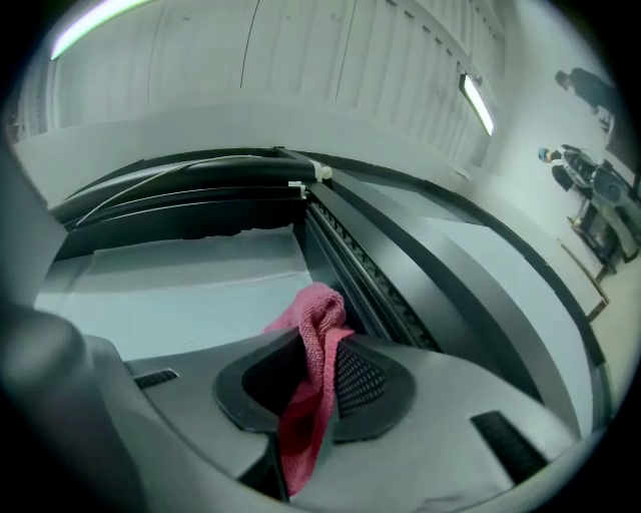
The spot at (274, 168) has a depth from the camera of 0.175m.
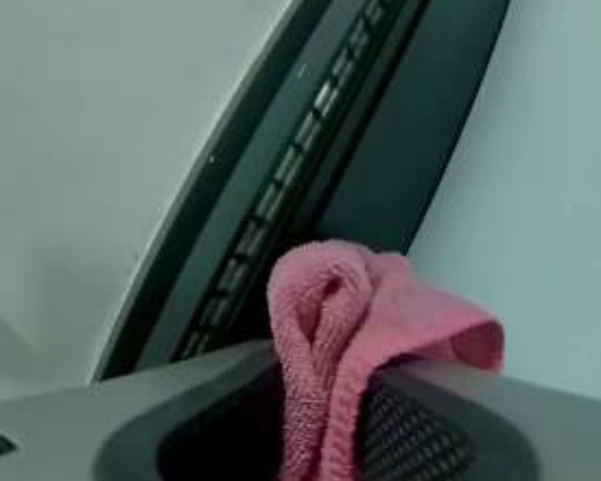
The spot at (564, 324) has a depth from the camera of 0.098m.
